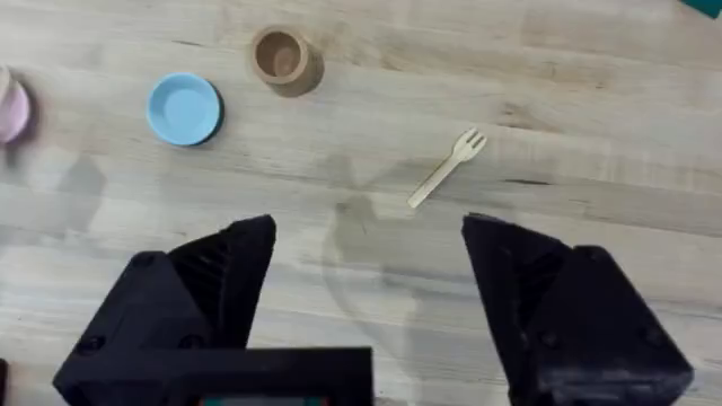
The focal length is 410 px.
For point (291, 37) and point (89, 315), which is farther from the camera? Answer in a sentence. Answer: As for point (291, 37) and point (89, 315), the farther away is point (89, 315).
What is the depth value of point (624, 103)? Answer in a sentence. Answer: The camera's distance to point (624, 103) comes out to 45.6 centimetres.
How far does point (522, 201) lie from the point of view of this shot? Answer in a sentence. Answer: The picture puts point (522, 201) at a depth of 46.0 centimetres.
